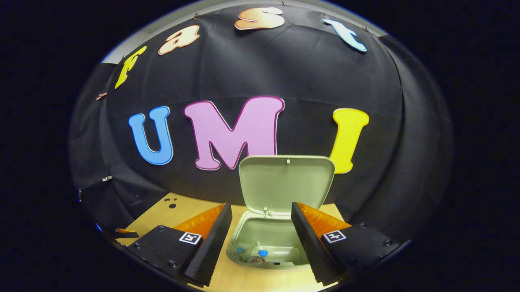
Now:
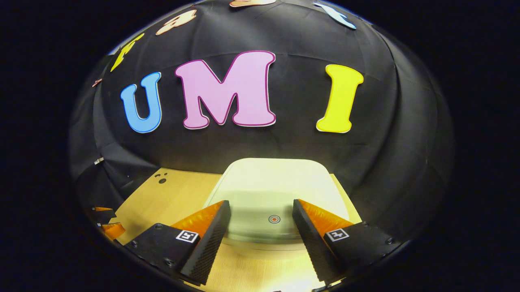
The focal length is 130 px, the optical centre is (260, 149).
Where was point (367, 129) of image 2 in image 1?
[368, 165]
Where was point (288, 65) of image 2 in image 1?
[296, 110]
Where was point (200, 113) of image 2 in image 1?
[211, 157]
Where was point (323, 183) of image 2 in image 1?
hidden
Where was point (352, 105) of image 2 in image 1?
[355, 147]
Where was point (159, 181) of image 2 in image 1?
[169, 206]
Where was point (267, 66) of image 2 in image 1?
[276, 115]
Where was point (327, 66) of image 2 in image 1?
[335, 112]
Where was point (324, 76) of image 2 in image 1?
[331, 122]
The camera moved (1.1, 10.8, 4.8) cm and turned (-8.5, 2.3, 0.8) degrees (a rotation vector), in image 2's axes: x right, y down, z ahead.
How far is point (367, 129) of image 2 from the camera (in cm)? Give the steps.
Same point in image 1: (368, 165)
Lens distortion: too large to triangulate
Depth by eye ≈ 41.4 cm
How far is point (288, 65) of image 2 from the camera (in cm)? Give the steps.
Same point in image 1: (296, 110)
Lens distortion: too large to triangulate
Depth by eye ≈ 31.3 cm
